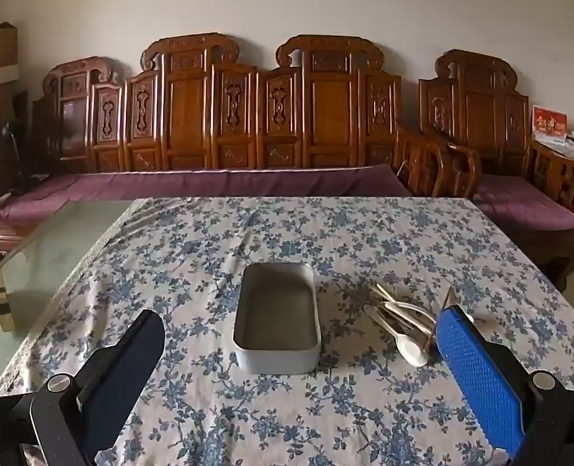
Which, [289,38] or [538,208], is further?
[289,38]

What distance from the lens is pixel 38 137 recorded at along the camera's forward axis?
1.58 meters

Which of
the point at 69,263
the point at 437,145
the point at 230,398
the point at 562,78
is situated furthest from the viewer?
the point at 562,78

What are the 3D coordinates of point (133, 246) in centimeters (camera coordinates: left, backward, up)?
(37.3, -75.8, -3.6)

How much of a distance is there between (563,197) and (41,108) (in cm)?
290.1

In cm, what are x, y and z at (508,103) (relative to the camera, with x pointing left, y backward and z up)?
(-121.1, -145.7, 69.9)

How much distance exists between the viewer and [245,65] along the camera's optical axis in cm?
149.2

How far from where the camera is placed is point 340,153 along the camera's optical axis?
1.58 metres

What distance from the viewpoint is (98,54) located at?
4.822ft

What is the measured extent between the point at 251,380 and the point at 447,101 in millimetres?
1621

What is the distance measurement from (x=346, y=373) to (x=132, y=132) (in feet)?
5.27

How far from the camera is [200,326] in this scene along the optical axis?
0.54 m

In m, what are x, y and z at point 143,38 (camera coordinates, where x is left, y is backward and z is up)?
(0.773, -1.441, 1.013)

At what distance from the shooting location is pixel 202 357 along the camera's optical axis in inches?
18.87

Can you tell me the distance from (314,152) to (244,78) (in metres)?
0.50

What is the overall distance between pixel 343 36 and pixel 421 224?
1085 mm

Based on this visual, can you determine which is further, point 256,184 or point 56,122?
point 56,122

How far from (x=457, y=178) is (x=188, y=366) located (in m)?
1.14

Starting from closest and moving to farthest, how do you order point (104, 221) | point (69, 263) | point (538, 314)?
1. point (538, 314)
2. point (69, 263)
3. point (104, 221)

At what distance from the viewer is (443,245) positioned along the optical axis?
753 millimetres

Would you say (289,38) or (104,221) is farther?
(289,38)

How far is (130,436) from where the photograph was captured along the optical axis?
1.133 feet

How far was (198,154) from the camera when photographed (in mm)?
1600
